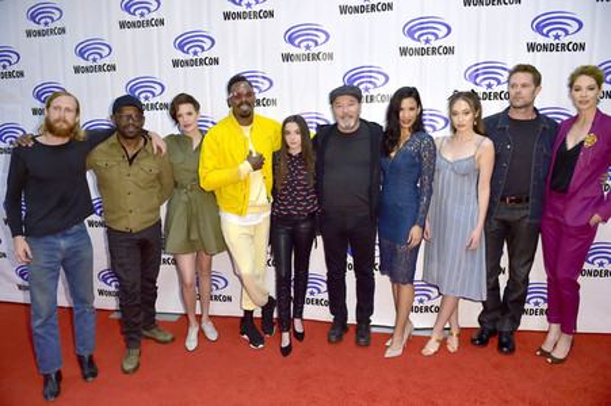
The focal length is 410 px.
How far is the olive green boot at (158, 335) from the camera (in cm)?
309.2
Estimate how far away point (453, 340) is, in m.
2.792
